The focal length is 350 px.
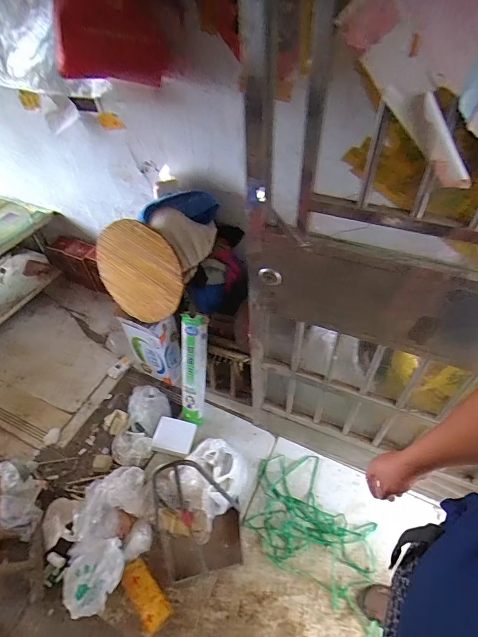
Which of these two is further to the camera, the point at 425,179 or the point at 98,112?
the point at 98,112

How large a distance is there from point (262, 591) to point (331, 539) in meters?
0.30

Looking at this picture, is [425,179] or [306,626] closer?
[425,179]

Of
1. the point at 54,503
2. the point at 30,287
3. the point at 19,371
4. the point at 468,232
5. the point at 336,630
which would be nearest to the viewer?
the point at 468,232

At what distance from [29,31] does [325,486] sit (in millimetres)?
2178

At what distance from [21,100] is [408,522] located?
8.193 ft

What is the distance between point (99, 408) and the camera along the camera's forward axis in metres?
1.69

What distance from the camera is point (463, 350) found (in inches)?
30.65

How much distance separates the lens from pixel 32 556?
4.163ft

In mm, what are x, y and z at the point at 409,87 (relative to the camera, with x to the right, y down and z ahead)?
(274, -370, 568)

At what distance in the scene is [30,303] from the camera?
2.32 meters

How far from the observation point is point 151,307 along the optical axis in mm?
1539

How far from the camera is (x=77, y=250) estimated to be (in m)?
2.29

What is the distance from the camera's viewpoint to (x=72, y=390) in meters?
1.81

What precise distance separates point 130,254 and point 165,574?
1187 mm

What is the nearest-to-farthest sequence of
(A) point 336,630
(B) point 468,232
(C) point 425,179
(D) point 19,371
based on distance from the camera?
(C) point 425,179
(B) point 468,232
(A) point 336,630
(D) point 19,371

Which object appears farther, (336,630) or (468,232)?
(336,630)

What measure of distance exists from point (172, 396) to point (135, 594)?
80.6 centimetres

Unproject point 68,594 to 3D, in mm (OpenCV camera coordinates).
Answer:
(-565, 915, 1171)

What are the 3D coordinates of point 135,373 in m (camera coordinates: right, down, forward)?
(-0.548, 0.290, 1.867)

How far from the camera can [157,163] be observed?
1.64 meters

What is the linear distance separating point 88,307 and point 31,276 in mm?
446

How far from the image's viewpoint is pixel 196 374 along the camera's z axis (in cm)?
153.4
